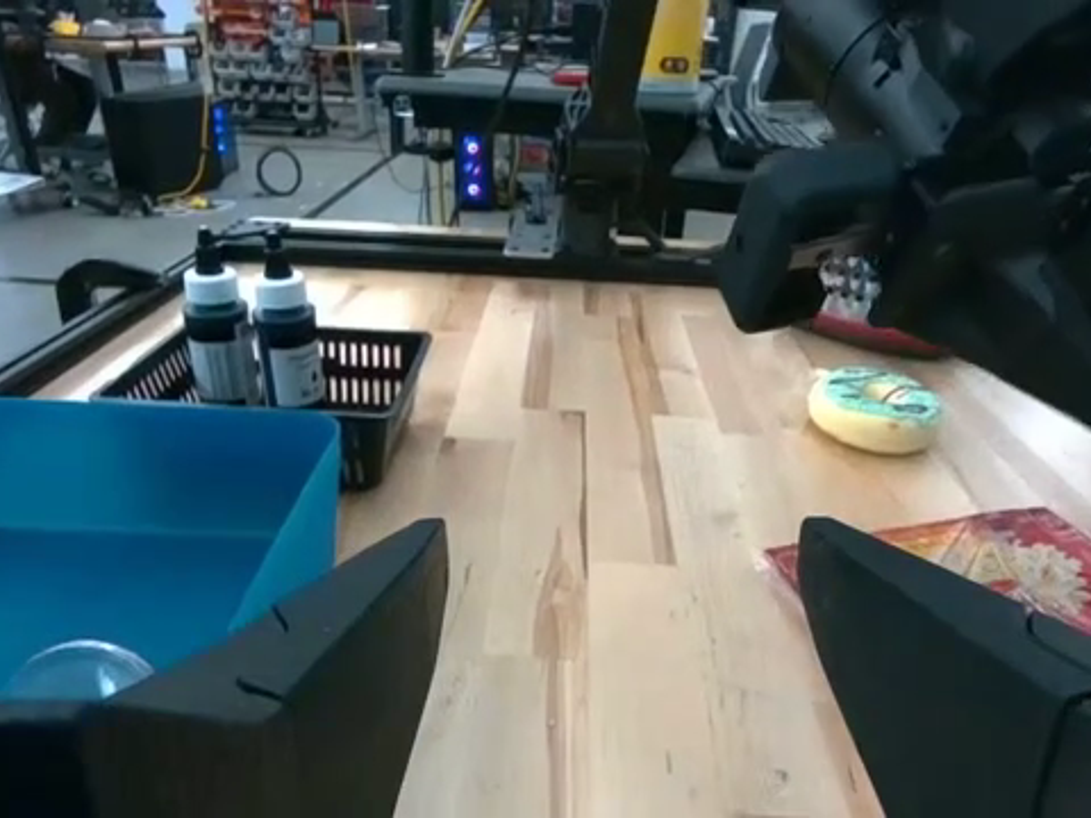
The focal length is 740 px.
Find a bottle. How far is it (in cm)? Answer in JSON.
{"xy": [219, 330], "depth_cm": 40.8}
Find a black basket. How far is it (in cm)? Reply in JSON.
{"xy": [369, 355], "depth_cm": 45.8}
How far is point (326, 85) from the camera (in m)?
5.37
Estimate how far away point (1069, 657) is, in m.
0.06
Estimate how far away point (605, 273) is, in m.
0.74
